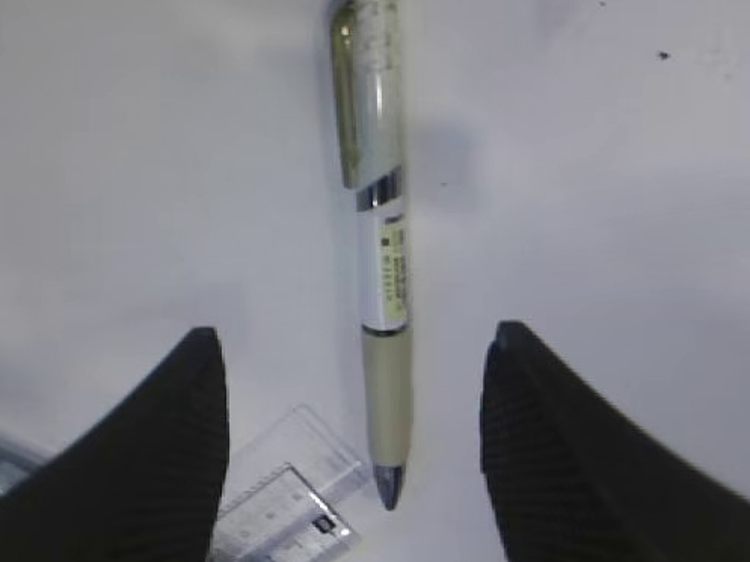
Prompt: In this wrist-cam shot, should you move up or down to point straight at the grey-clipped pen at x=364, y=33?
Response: up

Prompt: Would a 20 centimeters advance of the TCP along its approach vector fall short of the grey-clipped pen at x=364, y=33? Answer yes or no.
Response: no

